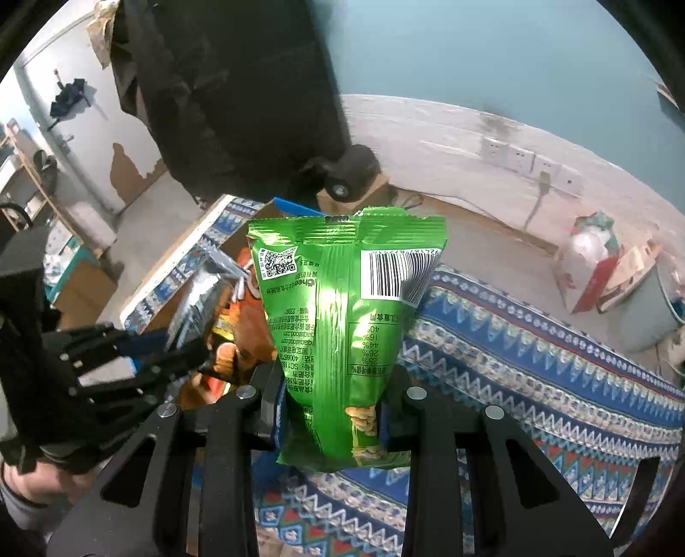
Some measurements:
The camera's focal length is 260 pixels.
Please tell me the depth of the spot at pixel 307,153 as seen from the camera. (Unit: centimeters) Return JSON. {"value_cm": 80.9}
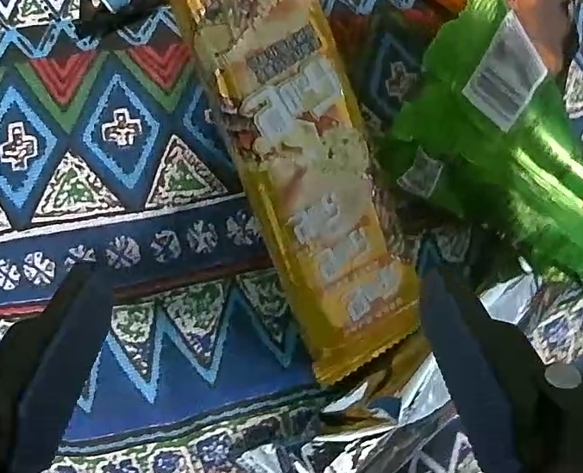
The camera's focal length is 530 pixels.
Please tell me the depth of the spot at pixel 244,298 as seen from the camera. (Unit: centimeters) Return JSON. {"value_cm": 18.1}
